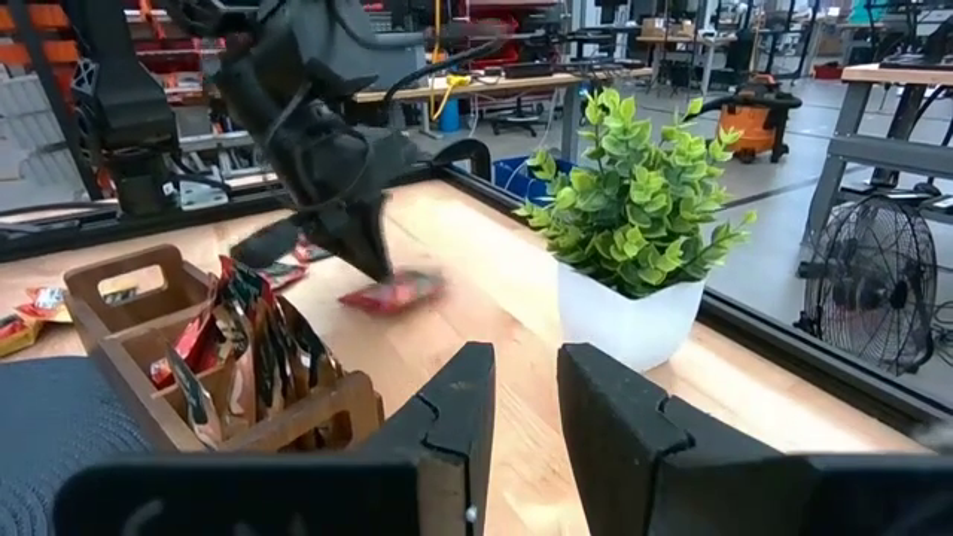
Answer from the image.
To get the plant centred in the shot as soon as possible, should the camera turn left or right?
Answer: right
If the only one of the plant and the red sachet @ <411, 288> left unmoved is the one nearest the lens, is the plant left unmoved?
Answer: yes
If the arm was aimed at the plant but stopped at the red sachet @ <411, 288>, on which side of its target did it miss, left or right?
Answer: left
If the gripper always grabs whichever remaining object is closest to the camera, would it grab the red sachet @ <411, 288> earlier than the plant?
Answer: no
